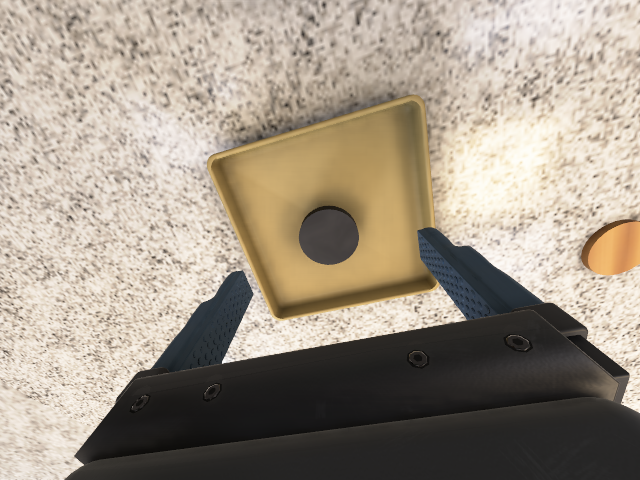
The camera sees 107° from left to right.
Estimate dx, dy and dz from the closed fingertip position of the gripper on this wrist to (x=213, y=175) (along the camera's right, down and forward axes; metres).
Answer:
(-0.106, -0.076, 0.073)

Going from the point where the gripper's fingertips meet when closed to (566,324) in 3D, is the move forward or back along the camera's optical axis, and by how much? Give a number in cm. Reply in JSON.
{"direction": "back", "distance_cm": 8.9}

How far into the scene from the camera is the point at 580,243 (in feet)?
0.889

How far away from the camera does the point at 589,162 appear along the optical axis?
23.7 cm

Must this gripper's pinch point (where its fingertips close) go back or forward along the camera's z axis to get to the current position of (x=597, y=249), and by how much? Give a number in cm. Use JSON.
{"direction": "forward", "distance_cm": 11.3}

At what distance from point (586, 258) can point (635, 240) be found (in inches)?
1.83

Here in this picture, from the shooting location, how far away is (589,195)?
250 millimetres

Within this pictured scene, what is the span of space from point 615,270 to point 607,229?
5.8 centimetres

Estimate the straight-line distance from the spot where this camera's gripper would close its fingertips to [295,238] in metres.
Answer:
0.128

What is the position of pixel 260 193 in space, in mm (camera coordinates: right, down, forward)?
(-63, -50, 254)

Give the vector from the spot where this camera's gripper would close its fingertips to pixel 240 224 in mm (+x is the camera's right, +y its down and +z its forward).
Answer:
(-91, -32, 102)

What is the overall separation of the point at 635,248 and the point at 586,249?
47 millimetres

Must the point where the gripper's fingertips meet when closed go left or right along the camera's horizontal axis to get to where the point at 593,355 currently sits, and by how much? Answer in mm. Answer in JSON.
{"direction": "right", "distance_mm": 59}

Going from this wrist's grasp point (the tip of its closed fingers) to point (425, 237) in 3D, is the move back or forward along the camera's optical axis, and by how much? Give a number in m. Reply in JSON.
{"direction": "back", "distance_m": 0.022}

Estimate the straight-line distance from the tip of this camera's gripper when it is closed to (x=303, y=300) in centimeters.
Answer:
16.9

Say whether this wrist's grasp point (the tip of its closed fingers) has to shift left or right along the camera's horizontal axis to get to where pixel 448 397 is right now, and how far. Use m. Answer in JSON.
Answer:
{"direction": "right", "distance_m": 0.018}

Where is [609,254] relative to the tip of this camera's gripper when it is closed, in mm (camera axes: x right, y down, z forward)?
(317, 1, 115)

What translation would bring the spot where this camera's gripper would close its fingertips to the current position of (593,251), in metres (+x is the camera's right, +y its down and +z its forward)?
(0.298, -0.003, 0.114)

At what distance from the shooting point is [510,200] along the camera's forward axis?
10.00 inches

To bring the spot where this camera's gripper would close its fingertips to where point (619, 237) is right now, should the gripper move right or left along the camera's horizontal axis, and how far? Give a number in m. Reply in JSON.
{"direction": "right", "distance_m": 0.318}
